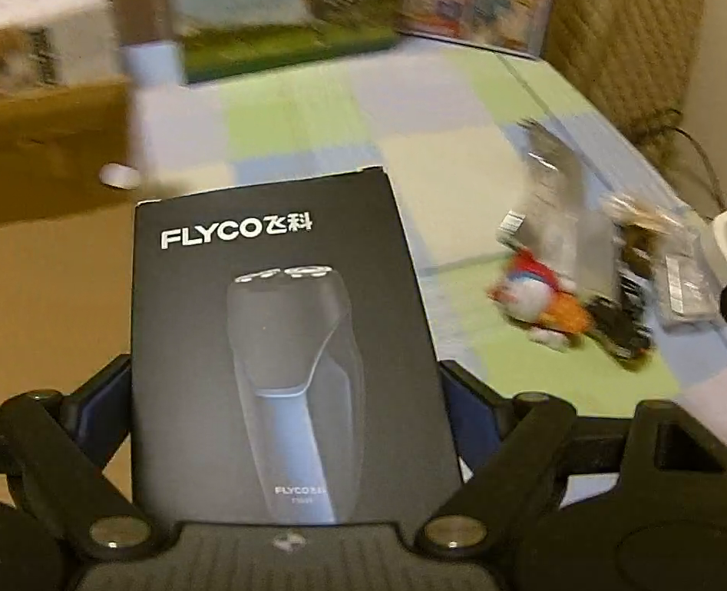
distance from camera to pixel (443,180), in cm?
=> approximately 52.8 centimetres
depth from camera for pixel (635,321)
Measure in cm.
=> approximately 41.1 centimetres
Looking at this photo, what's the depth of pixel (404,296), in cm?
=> approximately 14.4 centimetres
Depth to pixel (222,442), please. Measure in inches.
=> approximately 4.9 inches
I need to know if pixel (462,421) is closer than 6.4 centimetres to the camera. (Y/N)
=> N
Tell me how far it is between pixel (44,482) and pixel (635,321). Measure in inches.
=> approximately 16.8 inches
